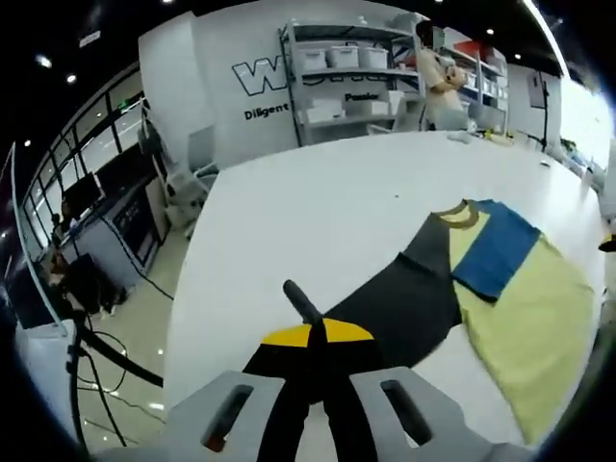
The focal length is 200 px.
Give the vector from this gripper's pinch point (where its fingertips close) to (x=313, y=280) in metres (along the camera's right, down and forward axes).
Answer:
(0.003, 0.021, 0.166)

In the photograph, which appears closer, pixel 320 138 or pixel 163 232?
pixel 163 232

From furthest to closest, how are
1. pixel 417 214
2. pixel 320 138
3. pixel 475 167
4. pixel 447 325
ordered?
pixel 320 138 > pixel 475 167 > pixel 417 214 > pixel 447 325

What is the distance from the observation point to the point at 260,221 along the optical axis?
0.44 m

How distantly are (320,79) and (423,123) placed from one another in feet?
4.41

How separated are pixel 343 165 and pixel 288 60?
2.10 meters

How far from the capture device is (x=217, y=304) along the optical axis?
0.28 metres

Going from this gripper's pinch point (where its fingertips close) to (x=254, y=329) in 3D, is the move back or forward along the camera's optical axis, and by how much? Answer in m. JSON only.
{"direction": "forward", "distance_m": 0.112}

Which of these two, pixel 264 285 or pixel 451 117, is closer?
pixel 264 285

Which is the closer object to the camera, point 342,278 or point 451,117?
point 342,278

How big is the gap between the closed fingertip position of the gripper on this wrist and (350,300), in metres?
0.14

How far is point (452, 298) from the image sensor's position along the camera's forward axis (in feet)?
0.68

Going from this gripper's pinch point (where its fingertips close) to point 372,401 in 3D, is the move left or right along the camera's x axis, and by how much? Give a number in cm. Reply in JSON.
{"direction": "right", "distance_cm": 2.0}

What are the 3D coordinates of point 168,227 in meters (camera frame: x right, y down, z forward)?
(-1.684, -0.041, 1.960)

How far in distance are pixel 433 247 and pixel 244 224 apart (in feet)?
1.25

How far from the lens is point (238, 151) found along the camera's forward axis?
2205 mm

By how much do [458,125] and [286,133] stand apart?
1.91 metres

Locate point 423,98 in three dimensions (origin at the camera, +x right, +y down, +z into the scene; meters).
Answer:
(1.267, -1.524, 1.731)

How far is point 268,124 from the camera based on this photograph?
2.17 metres

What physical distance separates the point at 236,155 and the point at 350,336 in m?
2.52

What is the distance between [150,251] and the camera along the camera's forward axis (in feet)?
5.14

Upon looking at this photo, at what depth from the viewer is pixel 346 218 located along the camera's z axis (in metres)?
0.40

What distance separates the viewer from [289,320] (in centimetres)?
24.3

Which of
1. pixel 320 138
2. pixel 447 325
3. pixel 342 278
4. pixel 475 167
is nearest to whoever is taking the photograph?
pixel 447 325

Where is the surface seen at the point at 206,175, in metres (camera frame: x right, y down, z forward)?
(-0.950, -0.494, 1.600)

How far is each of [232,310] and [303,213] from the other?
250 millimetres

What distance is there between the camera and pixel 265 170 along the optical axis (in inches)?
27.86
